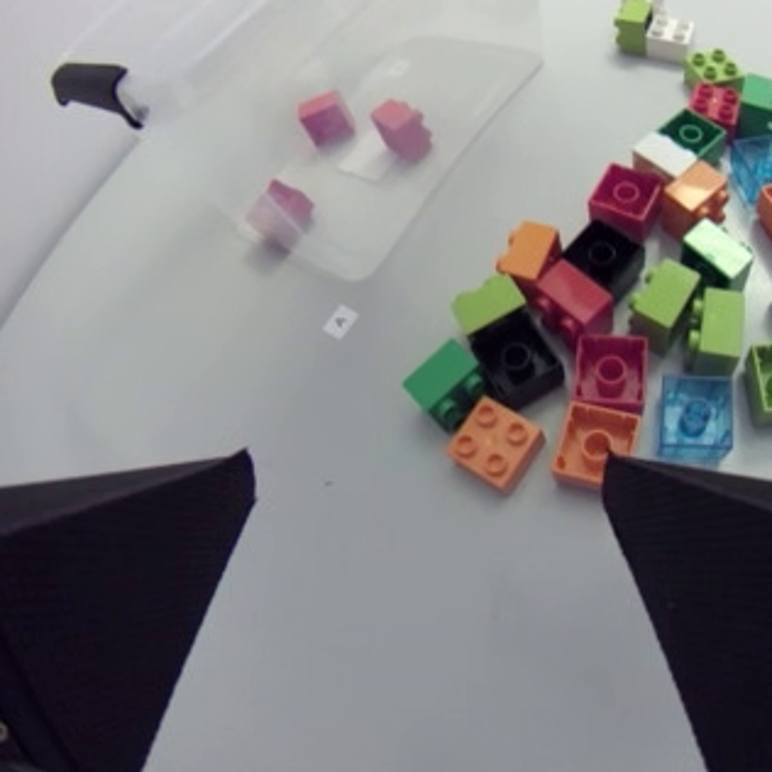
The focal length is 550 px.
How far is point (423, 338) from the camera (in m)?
0.292
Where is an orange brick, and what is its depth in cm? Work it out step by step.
Pixel: (494, 443)
Edges: (464, 423), (528, 464)
Span in the image = √((528 - 464)² + (464 - 423)²) = 76 px
Actual span ≈ 3.3 cm
Depth = focal length · actual span / span in the image = 550 · 3.3 / 76 = 23.9 cm
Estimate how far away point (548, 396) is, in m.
0.256
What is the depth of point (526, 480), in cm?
24.1
